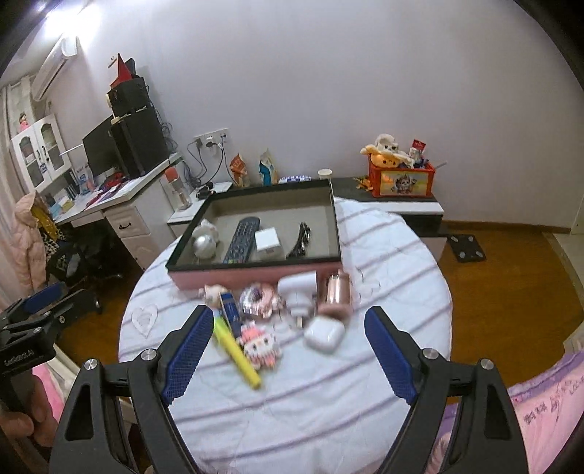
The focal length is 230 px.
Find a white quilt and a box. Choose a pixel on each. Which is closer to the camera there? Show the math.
White quilt: pixel (321, 414), depth: about 19.3 cm
Box: pixel (280, 206), depth: about 50.1 cm
Depths: 19.3 < 50.1
Closer: white quilt
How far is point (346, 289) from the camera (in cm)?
27.7
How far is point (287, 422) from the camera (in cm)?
19.1
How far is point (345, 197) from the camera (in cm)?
108.4
